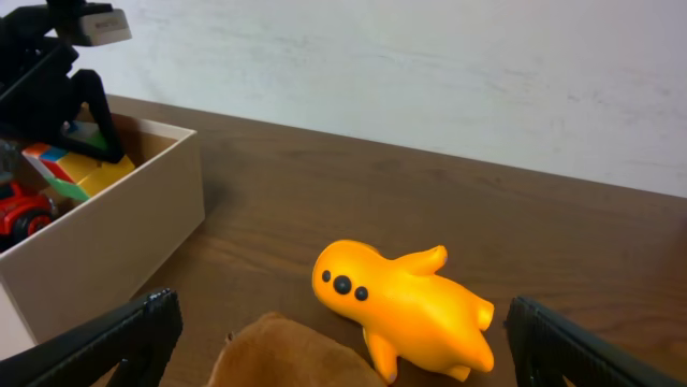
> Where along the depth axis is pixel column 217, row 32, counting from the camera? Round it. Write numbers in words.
fifty-six centimetres
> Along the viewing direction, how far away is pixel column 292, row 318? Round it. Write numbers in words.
twenty-nine centimetres
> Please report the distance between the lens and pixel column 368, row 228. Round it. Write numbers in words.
forty-one centimetres
